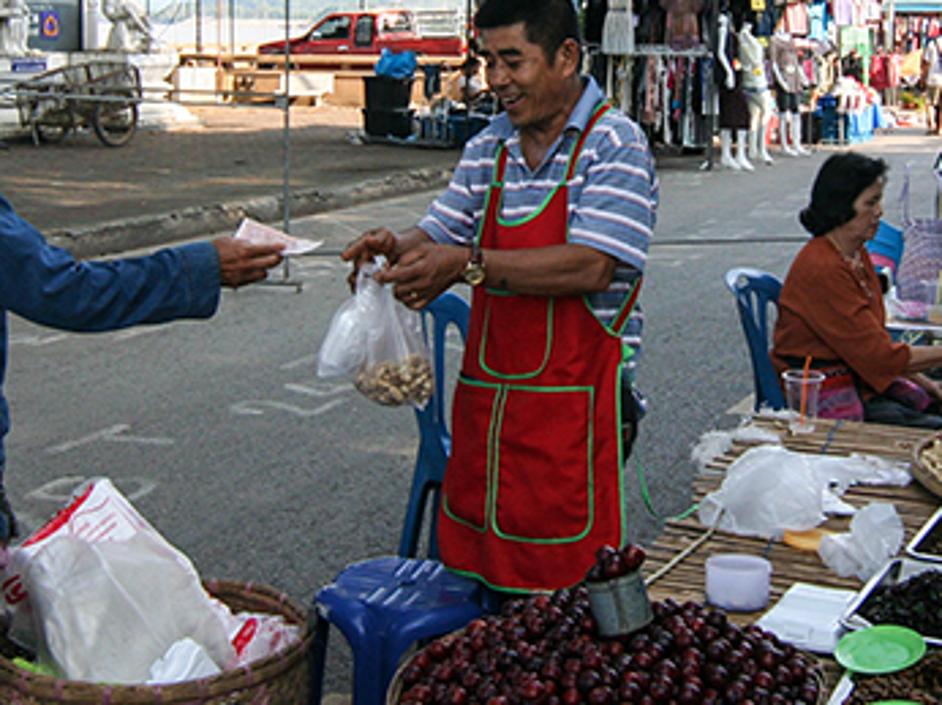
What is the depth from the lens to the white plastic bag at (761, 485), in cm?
348.8
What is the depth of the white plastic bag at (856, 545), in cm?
324.0
